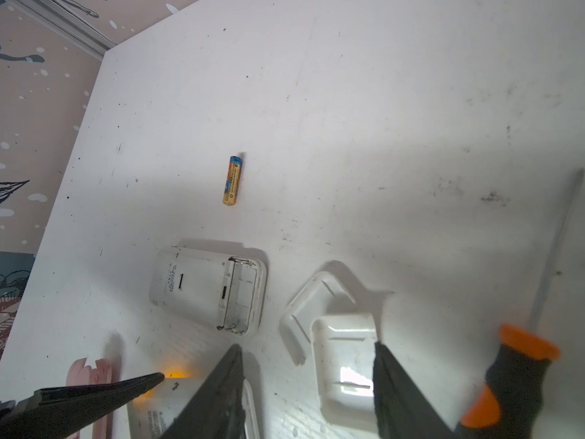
Which of the battery at (235,160) or the screwdriver at (501,416) could the wrist camera touch with a longer straight move?
=> the battery
A helper must lay a rope straight from the camera to one object. Which requires the shortest rope, the battery at (235,160) or the screwdriver at (501,416)?
=> the screwdriver
To centre the screwdriver at (501,416), which direction would be productive to pan, left or right?
=> right
